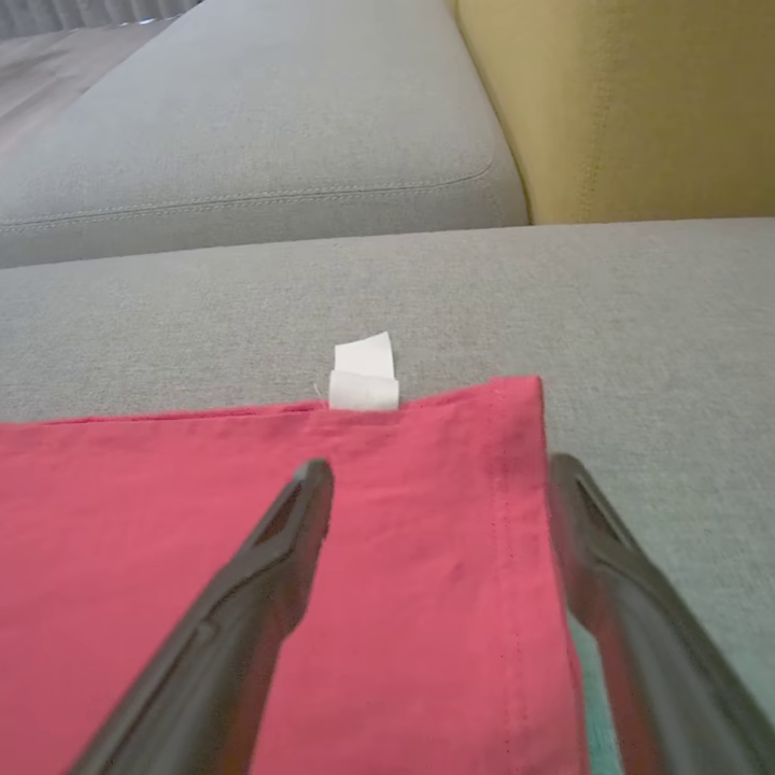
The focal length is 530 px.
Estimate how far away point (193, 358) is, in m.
0.239
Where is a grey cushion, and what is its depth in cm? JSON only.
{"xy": [293, 122], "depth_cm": 51.5}
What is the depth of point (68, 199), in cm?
47.4
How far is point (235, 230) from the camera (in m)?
0.475
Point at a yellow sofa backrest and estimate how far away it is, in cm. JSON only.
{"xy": [694, 109], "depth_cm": 37.6}
